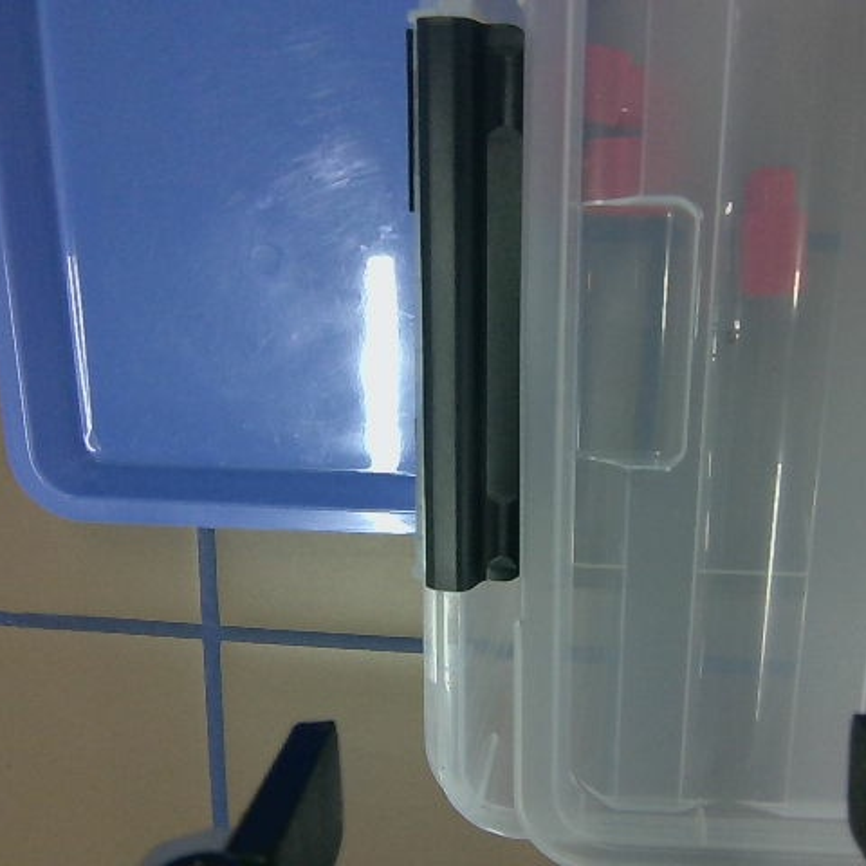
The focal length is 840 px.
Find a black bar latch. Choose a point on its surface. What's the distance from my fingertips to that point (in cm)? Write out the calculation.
Where the fingertips would meet: at (589, 736), depth ≈ 16.0 cm
Black bar latch: at (466, 62), depth ≈ 23.7 cm
Forward = object depth - fingertip depth = 23.7 - 16.0 = 7.7 cm
Right of the fingertips ≈ -2.9 cm
Down from the fingertips ≈ -16.4 cm
Total distance = √(forward² + right² + down²) = √(7.7² + (-2.9)² + (-16.4)²) = 18.3 cm
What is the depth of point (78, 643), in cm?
49.1
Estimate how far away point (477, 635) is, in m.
0.291
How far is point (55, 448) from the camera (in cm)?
44.1
